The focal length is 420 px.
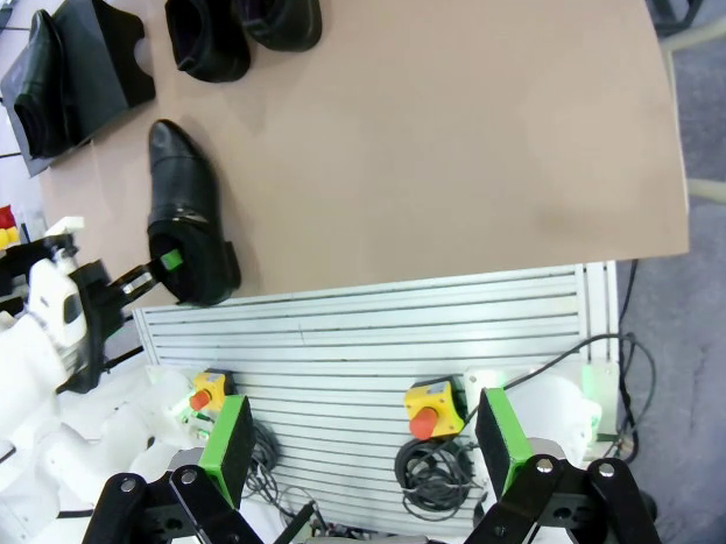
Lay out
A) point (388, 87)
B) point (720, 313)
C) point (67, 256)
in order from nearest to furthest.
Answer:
1. point (67, 256)
2. point (388, 87)
3. point (720, 313)

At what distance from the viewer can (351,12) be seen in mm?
426

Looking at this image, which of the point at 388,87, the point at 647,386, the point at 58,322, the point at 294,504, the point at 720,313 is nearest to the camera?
the point at 58,322

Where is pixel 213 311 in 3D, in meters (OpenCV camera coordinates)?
(-0.312, 0.082, 0.845)

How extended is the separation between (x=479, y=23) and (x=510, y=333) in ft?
1.391

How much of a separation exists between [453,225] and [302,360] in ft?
1.461

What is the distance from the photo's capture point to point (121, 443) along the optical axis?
0.723 metres

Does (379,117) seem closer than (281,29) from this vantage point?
No

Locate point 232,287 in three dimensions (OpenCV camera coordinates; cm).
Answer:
(-17.9, 2.0, 56.1)

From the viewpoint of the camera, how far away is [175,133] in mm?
518

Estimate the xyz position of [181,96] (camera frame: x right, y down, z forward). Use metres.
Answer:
(-0.272, -0.266, 0.557)

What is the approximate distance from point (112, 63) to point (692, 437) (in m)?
1.961

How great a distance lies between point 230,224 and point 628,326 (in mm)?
1231

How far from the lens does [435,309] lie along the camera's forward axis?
636 mm

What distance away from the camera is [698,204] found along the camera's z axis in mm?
992

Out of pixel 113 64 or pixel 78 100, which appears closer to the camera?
pixel 113 64

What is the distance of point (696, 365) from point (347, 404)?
121.3 centimetres

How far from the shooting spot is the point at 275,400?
84.3 cm

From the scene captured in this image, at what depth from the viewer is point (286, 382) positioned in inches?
32.07

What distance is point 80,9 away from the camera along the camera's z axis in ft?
1.510

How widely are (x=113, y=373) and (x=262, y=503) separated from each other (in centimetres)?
57.6

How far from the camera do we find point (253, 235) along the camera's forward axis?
0.568m

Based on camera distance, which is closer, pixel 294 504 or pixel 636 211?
pixel 636 211
